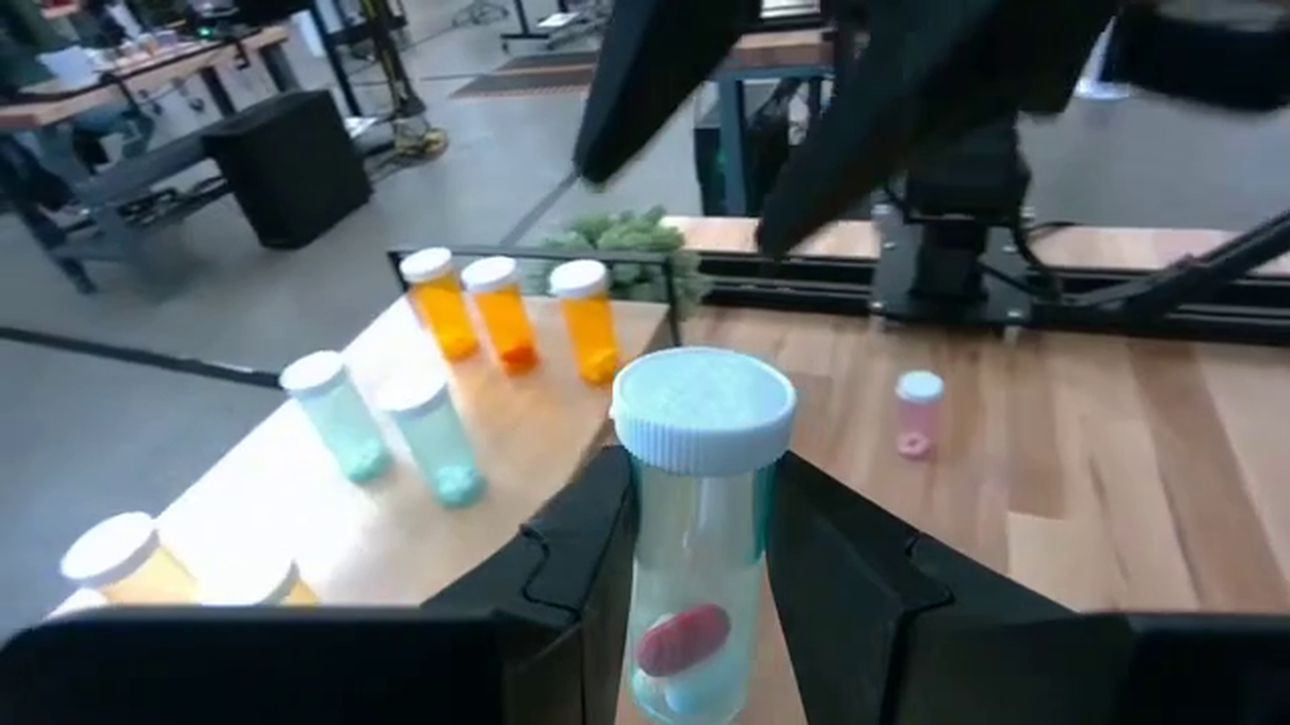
Q1. From this camera angle, which side of the orange bottle at pixel x=490, y=278 should you avoid searching to find the white ribbed cap at pixel x=706, y=401: left or right?
A1. Left.

Q2. If a caption for this image read 'the orange bottle at pixel x=490, y=278 is on the left, the white ribbed cap at pixel x=706, y=401 is on the right', would the caption contain an error?
A2. No.

